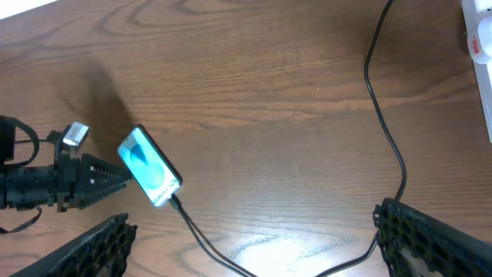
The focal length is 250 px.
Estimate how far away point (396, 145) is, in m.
0.349
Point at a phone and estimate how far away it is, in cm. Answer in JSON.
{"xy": [157, 177], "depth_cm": 44.9}
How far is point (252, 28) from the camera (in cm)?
43.2
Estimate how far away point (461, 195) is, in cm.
32.1
